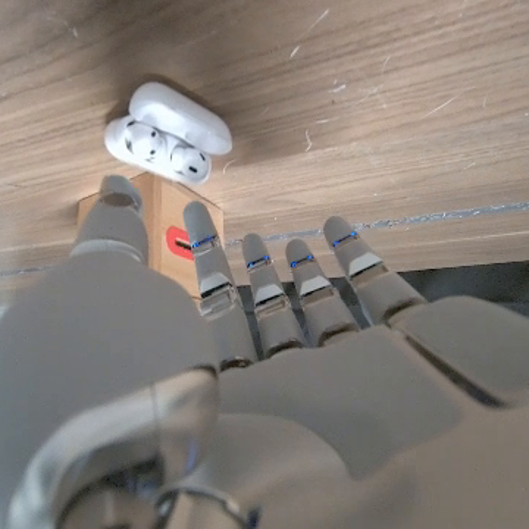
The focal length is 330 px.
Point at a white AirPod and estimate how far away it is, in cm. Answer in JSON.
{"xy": [166, 138], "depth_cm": 17.1}
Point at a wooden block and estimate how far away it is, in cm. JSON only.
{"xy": [166, 196], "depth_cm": 23.6}
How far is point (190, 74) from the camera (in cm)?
15.3
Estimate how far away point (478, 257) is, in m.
0.50
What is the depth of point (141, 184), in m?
0.23
